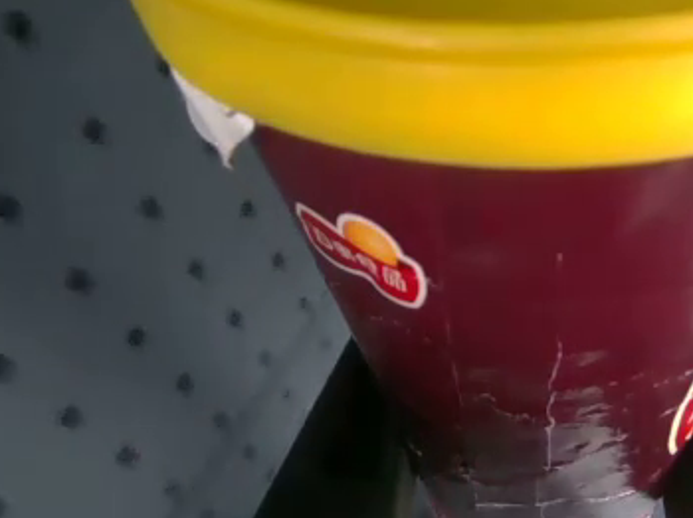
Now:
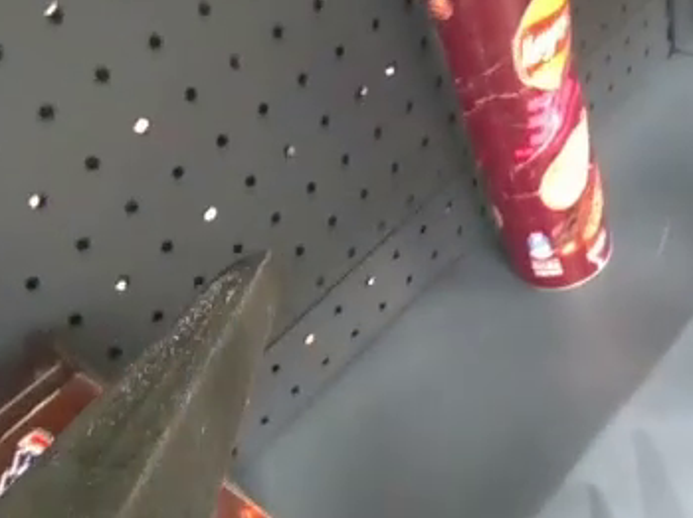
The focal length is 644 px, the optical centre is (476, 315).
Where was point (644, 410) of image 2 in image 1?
out of view
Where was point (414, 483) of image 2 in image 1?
out of view
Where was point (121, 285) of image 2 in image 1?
out of view
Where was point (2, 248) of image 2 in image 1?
out of view
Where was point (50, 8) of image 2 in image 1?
out of view
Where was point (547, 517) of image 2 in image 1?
out of view
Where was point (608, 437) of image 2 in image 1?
out of view
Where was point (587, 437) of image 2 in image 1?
out of view
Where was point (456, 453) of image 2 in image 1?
out of view
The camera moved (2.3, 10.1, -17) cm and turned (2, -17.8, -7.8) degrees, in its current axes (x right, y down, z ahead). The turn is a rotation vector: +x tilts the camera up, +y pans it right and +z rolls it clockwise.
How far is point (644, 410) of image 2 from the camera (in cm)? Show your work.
Same point in image 1: out of view, so can't triangulate
Estimated depth ≈ 34.0 cm
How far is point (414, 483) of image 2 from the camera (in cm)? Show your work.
Same point in image 1: out of view, so can't triangulate
Estimated depth ≈ 33.9 cm
